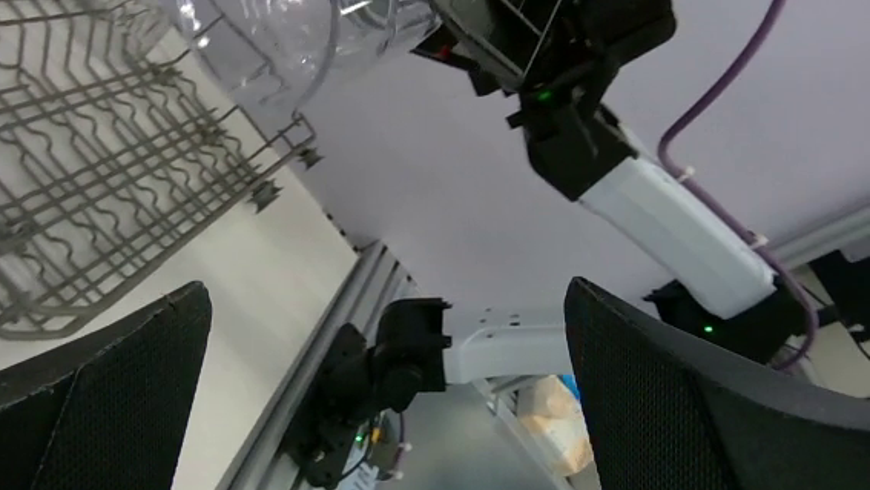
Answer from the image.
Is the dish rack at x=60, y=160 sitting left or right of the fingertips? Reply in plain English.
It's left for the dish rack at x=60, y=160.

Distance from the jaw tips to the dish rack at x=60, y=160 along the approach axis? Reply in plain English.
Something like 0.276 metres.

